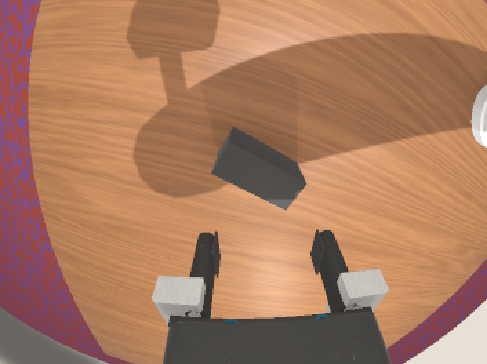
The Euclidean distance from the gripper fingertips to the block at <258, 168> is 8 centimetres.
The Euclidean distance from the gripper fingertips to point <153, 264> is 25 centimetres.
The Euclidean distance from the gripper fingertips to point <62, 65> is 27 centimetres.
